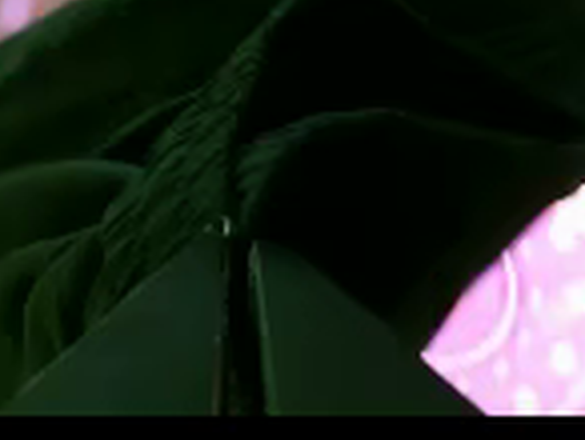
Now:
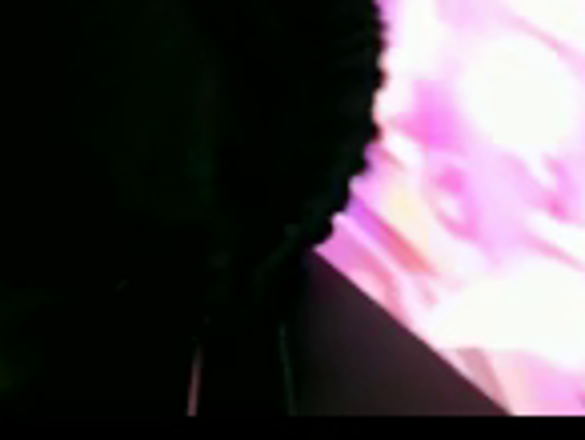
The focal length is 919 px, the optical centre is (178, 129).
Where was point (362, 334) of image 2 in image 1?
on the gripper
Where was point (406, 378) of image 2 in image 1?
on the gripper
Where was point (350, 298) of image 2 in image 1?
on the gripper
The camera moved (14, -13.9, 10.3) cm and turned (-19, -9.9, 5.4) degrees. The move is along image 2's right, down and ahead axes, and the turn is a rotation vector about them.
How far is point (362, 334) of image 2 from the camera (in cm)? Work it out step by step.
In image 1: it moves with the camera, so can't triangulate
Estimated depth ≈ 12.4 cm
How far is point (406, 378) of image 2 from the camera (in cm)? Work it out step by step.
In image 1: it moves with the camera, so can't triangulate
Estimated depth ≈ 11.1 cm
